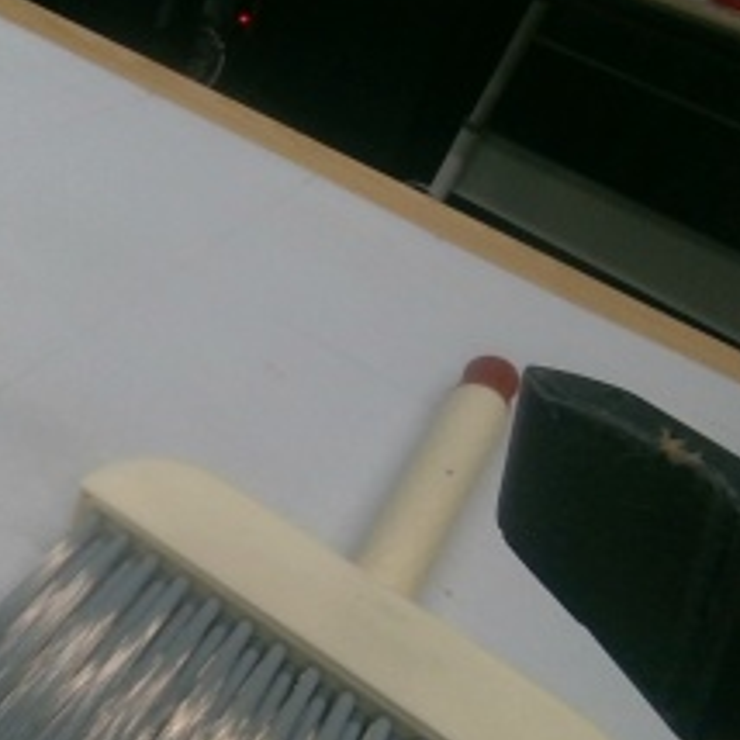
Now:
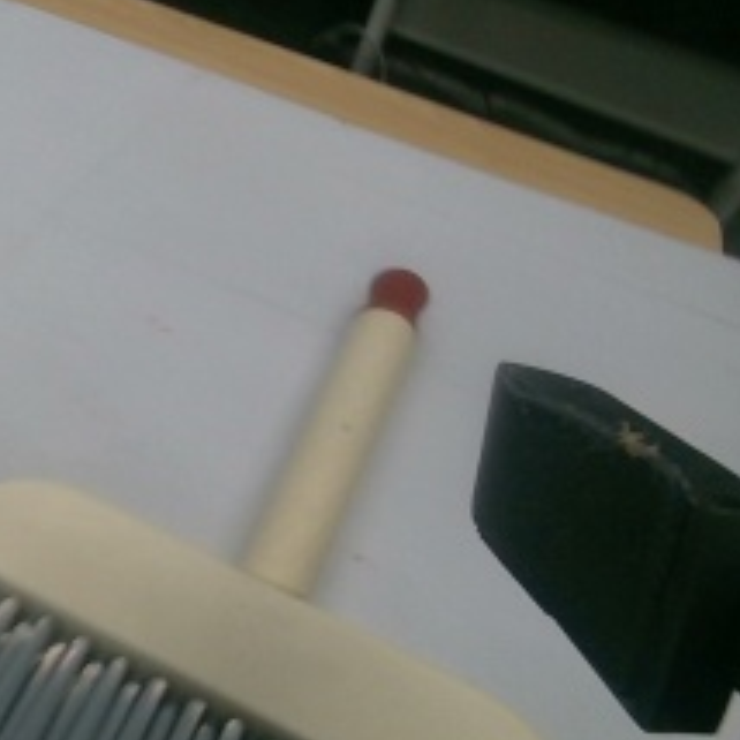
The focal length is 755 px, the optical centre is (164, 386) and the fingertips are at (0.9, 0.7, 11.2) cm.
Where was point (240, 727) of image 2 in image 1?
[350, 701]
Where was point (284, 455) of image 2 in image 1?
[384, 494]
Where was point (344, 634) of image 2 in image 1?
[445, 633]
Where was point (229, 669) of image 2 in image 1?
[345, 645]
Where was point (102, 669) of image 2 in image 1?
[228, 631]
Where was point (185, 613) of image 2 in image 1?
[307, 593]
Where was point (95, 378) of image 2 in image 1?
[216, 401]
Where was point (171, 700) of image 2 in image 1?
[288, 667]
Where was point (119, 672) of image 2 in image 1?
[243, 635]
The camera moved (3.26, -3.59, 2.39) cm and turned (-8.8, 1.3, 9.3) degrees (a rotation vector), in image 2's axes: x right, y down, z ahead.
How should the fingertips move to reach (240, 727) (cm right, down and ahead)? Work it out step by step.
Same point in image 1: (350, 701)
Lens distortion: small
Corrected for the turn = (350, 701) rotated by (8.8, -1.3, -9.3) degrees = (361, 541)
Parallax in y = 541 − 727 = -186 px
Pixels from centre = 541 − 386 = 155 px
Depth = (focal length × move down − pixels from centre × move ahead) ÷ parallax = (755 × (-3.59) − 155 × 2.39) ÷ (-186) = (-2710.45 − 370.45) ÷ (-186) = -3080.9 ÷ (-186) = 16.6 cm
Right of the camera = (x − centre x) × depth ÷ focal length = (240 − 164) × 16.6 ÷ 755 = 1.7 cm
Down from the camera = (y − centre y) × depth ÷ focal length = (727 − 386) × 16.6 ÷ 755 = 7.5 cm
From the fingertips = (right, down, depth) − fingertips = (1.7, 7.5, 16.6) − (0.9, 0.7, 11.2) = (0.8, 6.8, 5.4) cm
If I closed now, would that point be between the fingertips? no
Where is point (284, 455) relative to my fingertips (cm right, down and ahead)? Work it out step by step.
Same point in image 1: (384, 494)
Lens distortion: small
Corrected for the turn = (384, 494) rotated by (8.8, -1.3, -9.3) degrees = (369, 342)
Parallax in y = 342 − 455 = -113 px
Pixels from centre = 342 − 386 = -44 px
Depth = (focal length × move down − pixels from centre × move ahead) ÷ parallax = (755 × (-3.59) − (-44) × 2.39) ÷ (-113) = (-2710.45 − (-105.16)) ÷ (-113) = -2605.29 ÷ (-113) = 23.1 cm
Right of the camera = (x − centre x) × depth ÷ focal length = (284 − 164) × 23.1 ÷ 755 = 3.7 cm
Down from the camera = (y − centre y) × depth ÷ focal length = (455 − 386) × 23.1 ÷ 755 = 2.1 cm
From the fingertips = (right, down, depth) − fingertips = (3.7, 2.1, 23.1) − (0.9, 0.7, 11.2) = (2.8, 1.4, 11.9) cm
If I closed now, would that point be between the fingertips? no
